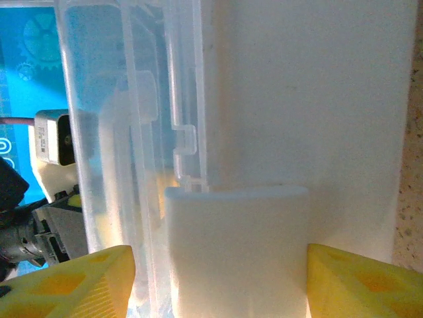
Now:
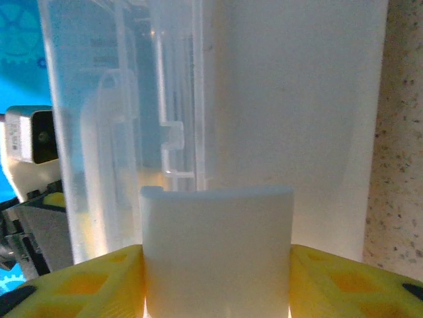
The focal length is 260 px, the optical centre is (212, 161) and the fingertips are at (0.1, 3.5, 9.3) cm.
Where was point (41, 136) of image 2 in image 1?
[67, 138]
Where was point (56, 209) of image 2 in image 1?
[79, 210]
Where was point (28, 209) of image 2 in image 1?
[53, 209]
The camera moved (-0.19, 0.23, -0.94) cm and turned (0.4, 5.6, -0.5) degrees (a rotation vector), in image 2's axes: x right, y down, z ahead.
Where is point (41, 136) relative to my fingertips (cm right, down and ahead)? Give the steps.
Match in image 1: (67, 138)
Lens distortion: small
Without the rotation = (67, 138) rotated by (-0.4, -5.6, 0.5) degrees = (32, 137)
Parallax in x = 32 - 41 = -9 px, too small to triangulate
Depth by eye ≈ 19.3 cm
Right of the camera = (x - centre x) · depth / focal length = (41 - 212) · 19.3 / 260 = -12.7 cm
Down from the camera = (y - centre y) · depth / focal length = (136 - 161) · 19.3 / 260 = -1.9 cm
Offset = (right, down, depth) - fingertips = (-12.7, -1.9, 19.3) - (0.1, 3.5, 9.3) = (-12.8, -5.4, 10.0) cm
Between the fingers? no
